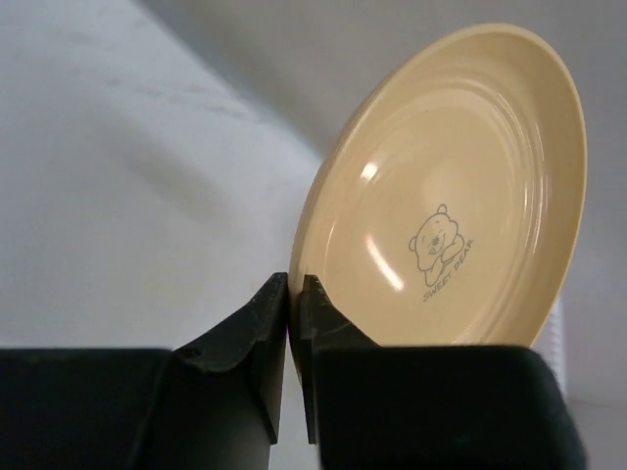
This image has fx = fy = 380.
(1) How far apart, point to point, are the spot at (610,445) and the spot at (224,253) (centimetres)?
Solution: Around 87.0 centimetres.
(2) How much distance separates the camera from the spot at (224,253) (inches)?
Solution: Around 14.8 inches.
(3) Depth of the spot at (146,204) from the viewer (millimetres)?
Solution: Around 336 millimetres.
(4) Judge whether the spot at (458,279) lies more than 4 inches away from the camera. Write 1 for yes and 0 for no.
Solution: 1
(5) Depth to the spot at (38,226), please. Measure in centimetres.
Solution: Around 28.3 centimetres.
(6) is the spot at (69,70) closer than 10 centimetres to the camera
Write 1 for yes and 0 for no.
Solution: 0
